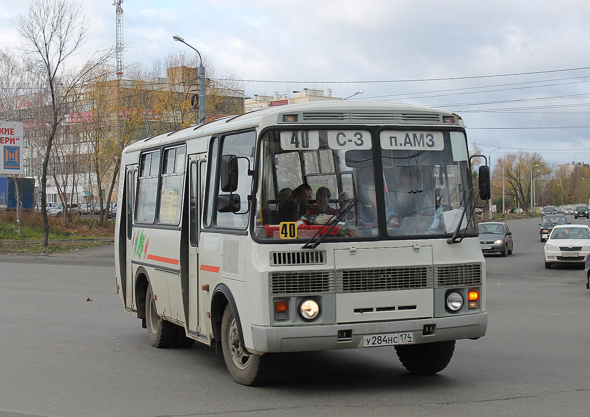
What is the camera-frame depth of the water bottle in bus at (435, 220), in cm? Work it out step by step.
Edges: (441, 204), (431, 233)
True size across the view ≈ 30.2 cm
Size in pixels = √((441 - 431)² + (233 - 204)²) = 31 px
Focal length ≈ 700 px
Distance from the camera = focal length · true size / size in pixels = 700 · 30.2 / 31 = 681.9 cm
